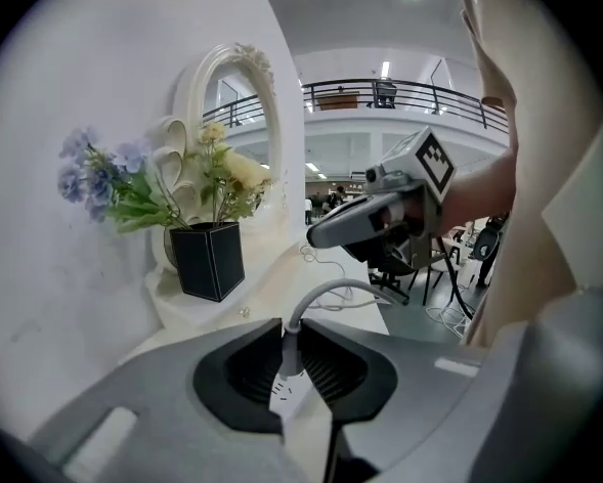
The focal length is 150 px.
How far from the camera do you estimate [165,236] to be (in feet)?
0.73

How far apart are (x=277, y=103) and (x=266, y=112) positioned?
0.221 ft

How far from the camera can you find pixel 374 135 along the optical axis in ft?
8.27

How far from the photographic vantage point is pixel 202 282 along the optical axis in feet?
0.72

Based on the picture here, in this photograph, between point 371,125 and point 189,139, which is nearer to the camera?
point 189,139

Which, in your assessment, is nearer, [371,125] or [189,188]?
[189,188]

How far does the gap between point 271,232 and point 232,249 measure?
16.28 inches

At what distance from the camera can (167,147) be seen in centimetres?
20.3

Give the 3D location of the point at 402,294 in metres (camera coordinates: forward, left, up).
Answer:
(1.642, -1.231, -0.630)

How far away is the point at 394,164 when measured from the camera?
15.7 cm

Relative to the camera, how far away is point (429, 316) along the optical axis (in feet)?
4.50

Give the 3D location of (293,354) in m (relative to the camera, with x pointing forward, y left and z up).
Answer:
(0.098, 0.005, -0.083)

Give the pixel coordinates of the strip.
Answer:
(294,396)

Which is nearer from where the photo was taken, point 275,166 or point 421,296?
point 275,166

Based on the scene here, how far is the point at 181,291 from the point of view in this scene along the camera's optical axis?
0.24 metres

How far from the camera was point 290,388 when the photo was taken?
155 mm

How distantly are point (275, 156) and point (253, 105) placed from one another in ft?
12.07

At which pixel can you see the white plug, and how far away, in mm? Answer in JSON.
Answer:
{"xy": [290, 355], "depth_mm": 98}

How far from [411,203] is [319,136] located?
3.53 metres
